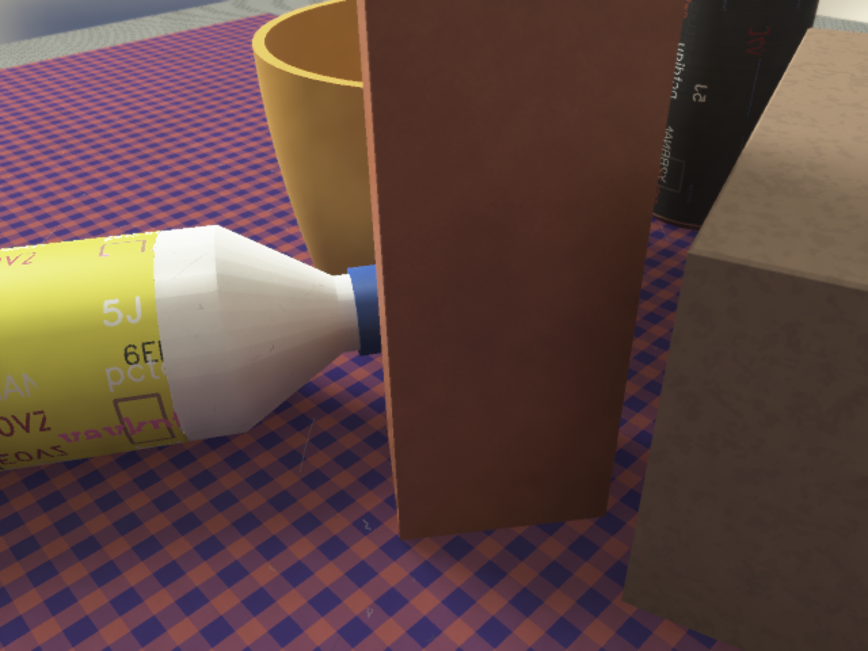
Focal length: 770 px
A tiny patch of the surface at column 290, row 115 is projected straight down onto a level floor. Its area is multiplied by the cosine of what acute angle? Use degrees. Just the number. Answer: 86
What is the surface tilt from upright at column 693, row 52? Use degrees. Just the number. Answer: 0
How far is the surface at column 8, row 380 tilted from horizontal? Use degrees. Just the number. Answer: 66
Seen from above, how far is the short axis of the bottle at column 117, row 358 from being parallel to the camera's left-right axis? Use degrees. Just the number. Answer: 78
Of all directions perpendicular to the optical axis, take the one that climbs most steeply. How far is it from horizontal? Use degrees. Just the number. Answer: 55
